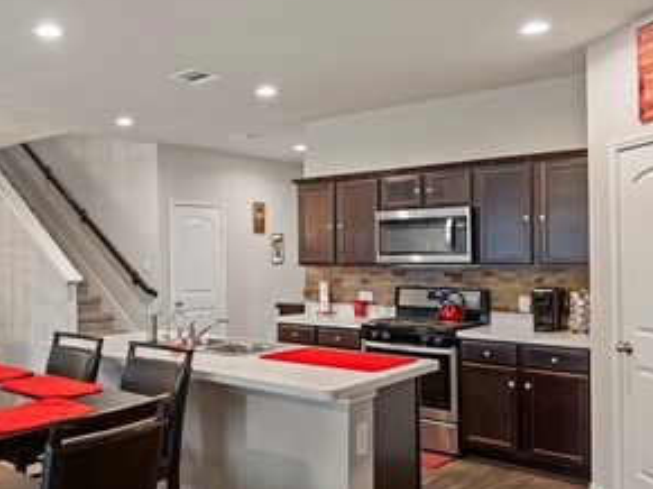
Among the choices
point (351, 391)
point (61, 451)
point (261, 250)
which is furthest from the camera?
point (261, 250)

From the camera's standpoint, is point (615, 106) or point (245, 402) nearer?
point (245, 402)

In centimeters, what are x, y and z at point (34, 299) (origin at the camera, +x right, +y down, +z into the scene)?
(-301, 57, 657)

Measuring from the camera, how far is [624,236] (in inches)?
166

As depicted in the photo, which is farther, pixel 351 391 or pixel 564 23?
pixel 564 23

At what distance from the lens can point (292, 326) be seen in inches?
234

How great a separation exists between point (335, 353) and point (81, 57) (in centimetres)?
232

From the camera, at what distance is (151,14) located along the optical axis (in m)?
3.34

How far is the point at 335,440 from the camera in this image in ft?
9.58

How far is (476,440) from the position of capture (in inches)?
197

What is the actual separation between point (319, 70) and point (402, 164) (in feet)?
5.05

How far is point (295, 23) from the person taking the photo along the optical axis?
12.0 feet

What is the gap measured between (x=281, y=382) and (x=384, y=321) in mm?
2762

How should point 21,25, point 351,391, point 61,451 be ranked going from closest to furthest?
point 61,451, point 351,391, point 21,25

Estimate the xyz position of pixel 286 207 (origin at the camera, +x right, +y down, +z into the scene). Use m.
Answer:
(-0.61, -0.51, 9.45)

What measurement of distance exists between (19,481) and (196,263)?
5151 millimetres

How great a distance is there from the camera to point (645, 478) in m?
4.09

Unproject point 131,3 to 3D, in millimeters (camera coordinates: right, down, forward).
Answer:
(-949, -1171, 3173)

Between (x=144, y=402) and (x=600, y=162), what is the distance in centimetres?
310

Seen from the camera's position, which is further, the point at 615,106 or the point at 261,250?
the point at 261,250

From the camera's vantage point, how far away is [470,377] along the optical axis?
5.02m

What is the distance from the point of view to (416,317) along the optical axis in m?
5.89

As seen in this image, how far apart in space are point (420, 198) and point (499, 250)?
2.46ft
